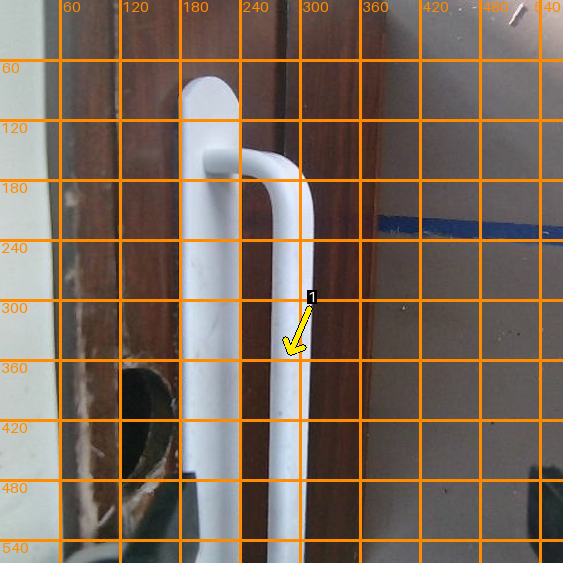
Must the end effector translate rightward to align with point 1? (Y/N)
N
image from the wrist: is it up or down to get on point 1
up
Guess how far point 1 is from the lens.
159mm
